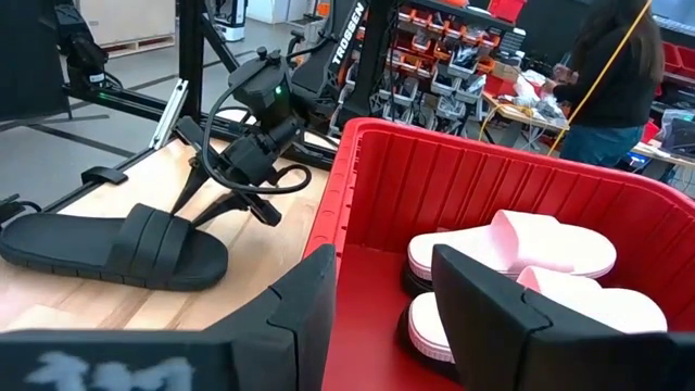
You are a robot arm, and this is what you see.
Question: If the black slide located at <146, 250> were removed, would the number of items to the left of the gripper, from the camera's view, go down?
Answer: yes

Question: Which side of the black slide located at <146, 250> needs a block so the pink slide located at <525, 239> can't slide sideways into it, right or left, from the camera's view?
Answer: right

